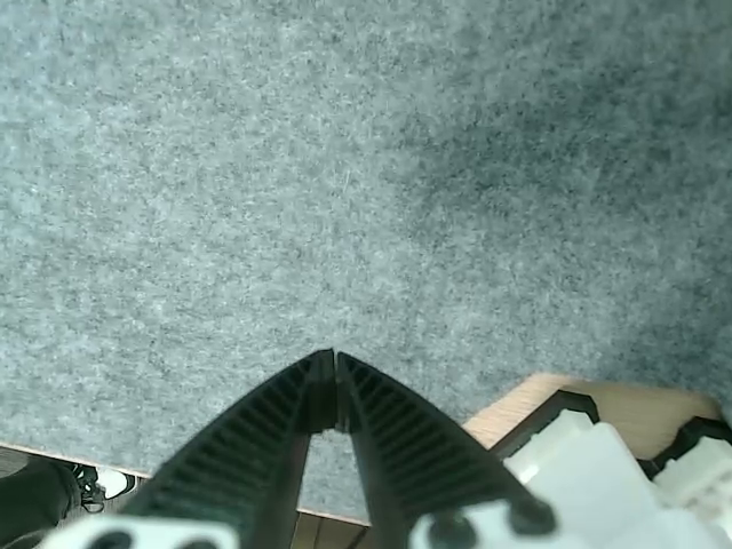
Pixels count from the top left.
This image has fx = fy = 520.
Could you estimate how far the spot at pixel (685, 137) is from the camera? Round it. 17 centimeters or so.
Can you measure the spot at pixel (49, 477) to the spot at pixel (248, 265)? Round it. Just about 110 centimeters.
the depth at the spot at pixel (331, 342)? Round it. I'd estimate 21 centimeters.
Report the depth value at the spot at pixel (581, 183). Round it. 18 centimeters from the camera.
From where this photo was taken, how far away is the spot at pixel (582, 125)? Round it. 17 centimeters from the camera.
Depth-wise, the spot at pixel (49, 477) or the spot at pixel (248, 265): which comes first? Should be the spot at pixel (248, 265).
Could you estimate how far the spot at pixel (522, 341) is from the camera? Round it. Somewhere near 20 centimeters.
